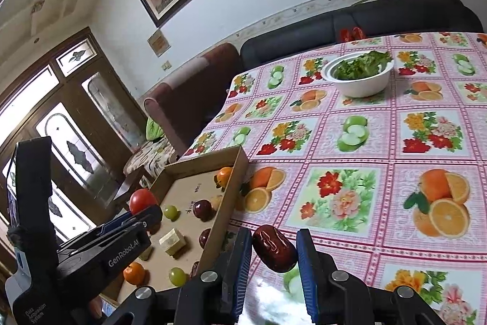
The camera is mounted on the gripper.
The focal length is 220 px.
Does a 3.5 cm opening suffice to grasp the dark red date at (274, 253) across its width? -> Yes
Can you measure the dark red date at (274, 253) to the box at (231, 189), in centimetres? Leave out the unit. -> 20.2
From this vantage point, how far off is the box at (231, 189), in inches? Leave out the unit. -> 12.1
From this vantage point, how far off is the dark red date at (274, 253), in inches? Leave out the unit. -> 4.6
